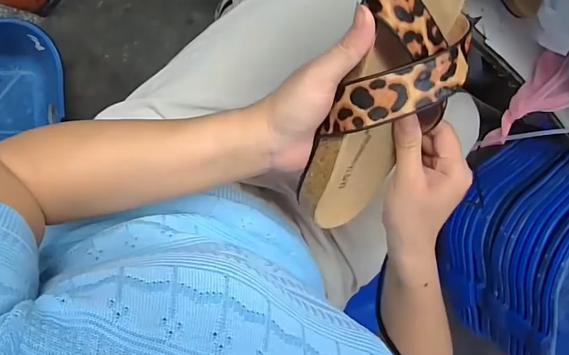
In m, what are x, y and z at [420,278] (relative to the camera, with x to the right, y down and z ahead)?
(0.120, 0.091, 0.351)

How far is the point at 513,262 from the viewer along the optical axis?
2.553ft

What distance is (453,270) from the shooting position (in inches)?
39.33

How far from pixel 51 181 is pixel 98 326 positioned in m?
0.146

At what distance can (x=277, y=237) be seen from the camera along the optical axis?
15.57 inches

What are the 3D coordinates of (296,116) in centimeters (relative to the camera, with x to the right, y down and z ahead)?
(0.8, -4.0, 27.3)

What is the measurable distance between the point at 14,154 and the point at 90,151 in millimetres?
62

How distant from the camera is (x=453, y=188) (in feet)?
1.034

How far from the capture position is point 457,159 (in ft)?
1.019

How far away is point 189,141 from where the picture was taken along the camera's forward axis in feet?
0.942

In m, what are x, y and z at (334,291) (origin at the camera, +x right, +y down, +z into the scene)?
(0.062, 0.137, 0.492)

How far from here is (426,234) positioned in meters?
0.334

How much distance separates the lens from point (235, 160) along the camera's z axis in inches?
11.60

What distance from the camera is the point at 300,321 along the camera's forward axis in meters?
0.250
